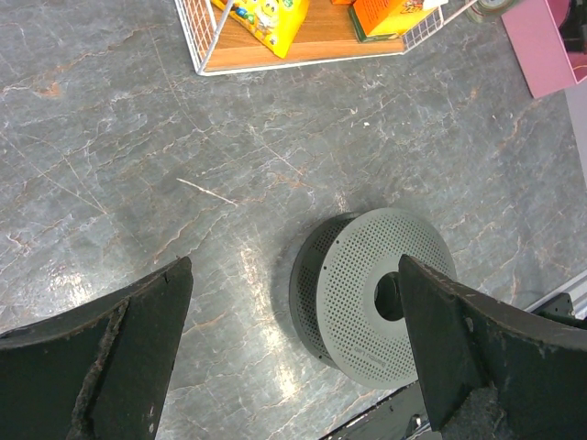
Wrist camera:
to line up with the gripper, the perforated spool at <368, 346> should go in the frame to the left.
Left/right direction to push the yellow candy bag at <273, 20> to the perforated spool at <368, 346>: right.
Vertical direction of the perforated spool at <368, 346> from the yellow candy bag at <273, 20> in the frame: down
